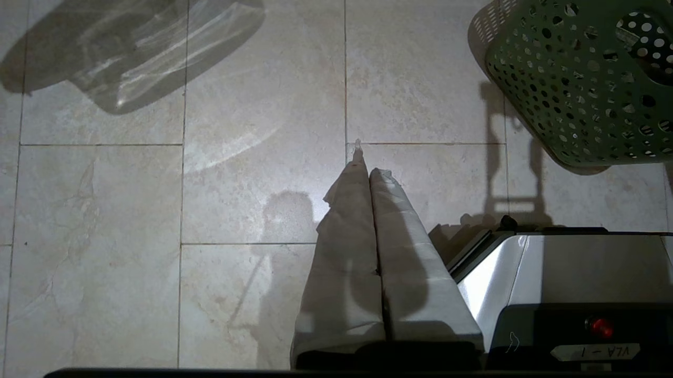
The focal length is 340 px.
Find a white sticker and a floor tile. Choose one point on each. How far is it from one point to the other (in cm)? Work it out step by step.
White sticker: at (592, 352), depth ≈ 43.2 cm
Floor tile: at (94, 293), depth ≈ 66.7 cm
Gap across the image ≈ 81.0 cm
Depth gap = 66.7 − 43.2 = 23.5 cm
Distance = √(gap across the image² + depth gap²) = √(81.0² + 23.5²) = 84.3 cm
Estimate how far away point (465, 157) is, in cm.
69.4
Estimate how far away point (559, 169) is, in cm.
69.2
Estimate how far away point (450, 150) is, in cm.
69.5
